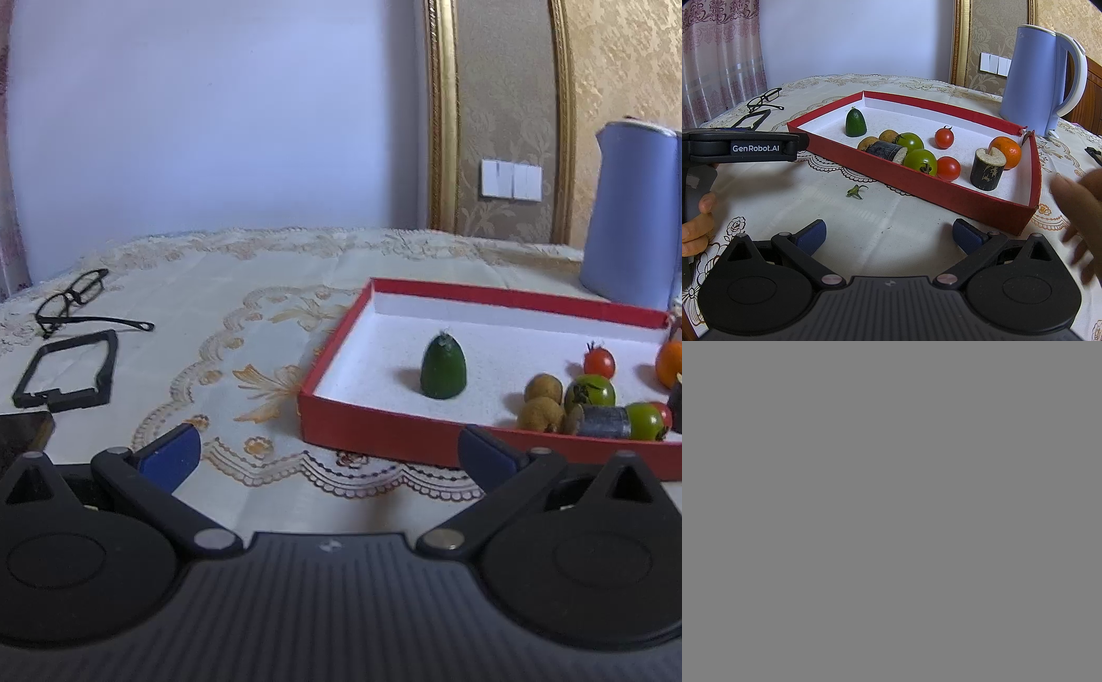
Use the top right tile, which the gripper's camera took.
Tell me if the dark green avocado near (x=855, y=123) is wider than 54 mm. No
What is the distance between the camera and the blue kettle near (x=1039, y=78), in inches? It's roughly 10 in from the lens.
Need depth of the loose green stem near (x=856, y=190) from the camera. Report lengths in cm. Depth: 19 cm.
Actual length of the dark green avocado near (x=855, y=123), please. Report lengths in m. My estimate is 0.04 m.
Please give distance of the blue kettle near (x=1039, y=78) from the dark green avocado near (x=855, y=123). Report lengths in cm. Close to 35 cm.
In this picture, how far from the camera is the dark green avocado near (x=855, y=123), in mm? Roughly 264 mm.
